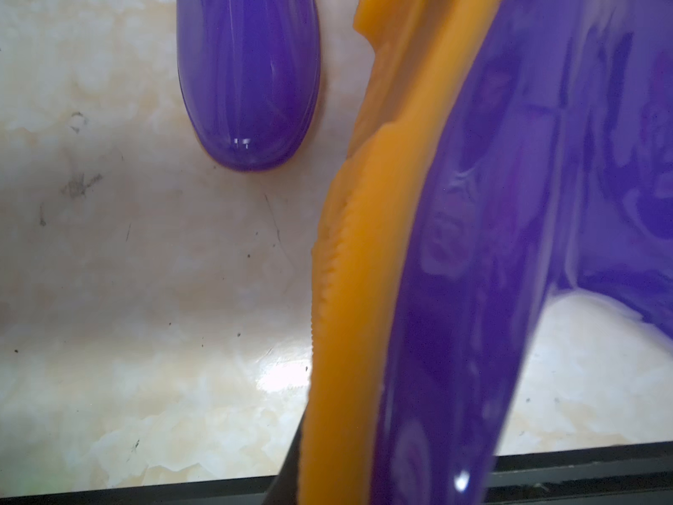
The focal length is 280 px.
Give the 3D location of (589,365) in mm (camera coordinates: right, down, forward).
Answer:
(162, 67, 178)

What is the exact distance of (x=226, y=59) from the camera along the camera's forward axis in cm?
13.6

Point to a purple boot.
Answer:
(505, 262)

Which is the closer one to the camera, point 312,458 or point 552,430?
point 312,458

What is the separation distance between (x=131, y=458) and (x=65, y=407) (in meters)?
0.05

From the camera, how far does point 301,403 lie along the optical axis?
0.19 meters

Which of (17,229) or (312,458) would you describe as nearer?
(312,458)

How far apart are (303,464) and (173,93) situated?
216 mm

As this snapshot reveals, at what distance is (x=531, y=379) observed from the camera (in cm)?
18.0

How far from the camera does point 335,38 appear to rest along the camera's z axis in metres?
0.18

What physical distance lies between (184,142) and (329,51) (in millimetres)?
112

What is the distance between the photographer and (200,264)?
189 millimetres

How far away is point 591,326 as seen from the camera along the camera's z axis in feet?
0.58

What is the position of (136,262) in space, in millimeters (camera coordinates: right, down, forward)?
(-133, 6, 190)

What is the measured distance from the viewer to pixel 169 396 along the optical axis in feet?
0.62

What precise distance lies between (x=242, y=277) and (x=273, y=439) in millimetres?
100

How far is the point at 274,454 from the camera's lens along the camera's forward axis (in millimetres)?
187
